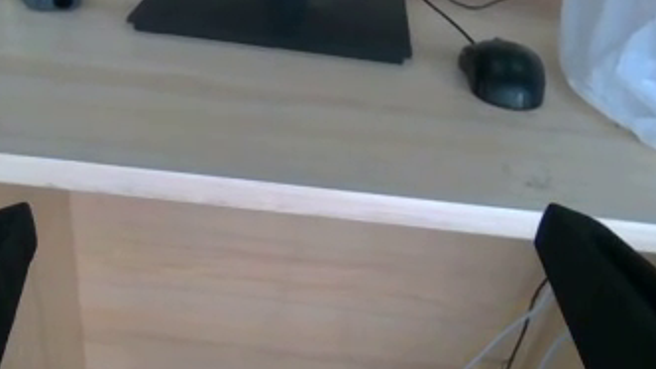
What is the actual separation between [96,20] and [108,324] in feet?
2.048

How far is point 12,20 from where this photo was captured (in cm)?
49.5

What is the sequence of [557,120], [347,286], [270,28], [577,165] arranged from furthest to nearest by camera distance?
[347,286] → [270,28] → [557,120] → [577,165]

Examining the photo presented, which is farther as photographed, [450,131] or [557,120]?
[557,120]

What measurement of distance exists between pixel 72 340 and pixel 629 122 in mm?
824

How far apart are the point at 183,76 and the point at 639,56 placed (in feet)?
1.025

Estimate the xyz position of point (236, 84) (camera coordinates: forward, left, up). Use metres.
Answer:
(0.450, 0.063, 0.068)

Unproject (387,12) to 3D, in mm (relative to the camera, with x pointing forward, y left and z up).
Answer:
(598, -49, 148)

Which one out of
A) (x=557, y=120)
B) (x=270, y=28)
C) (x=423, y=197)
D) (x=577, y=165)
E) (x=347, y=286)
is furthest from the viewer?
(x=347, y=286)

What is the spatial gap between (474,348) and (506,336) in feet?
0.187

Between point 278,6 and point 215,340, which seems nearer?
point 278,6

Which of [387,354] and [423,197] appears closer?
[423,197]

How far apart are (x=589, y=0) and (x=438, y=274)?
0.497 m

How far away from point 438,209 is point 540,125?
14.6 cm

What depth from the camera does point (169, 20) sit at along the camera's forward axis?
1.693 feet

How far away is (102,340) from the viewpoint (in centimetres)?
102.1

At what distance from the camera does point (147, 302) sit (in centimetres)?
98.1

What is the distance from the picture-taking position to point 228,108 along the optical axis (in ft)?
1.368

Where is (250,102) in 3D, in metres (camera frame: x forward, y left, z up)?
(0.428, 0.051, 0.053)

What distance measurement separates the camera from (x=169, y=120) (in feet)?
1.273

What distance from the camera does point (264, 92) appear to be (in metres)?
0.444

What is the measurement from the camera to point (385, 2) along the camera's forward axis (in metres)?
0.623

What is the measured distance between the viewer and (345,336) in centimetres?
103.3
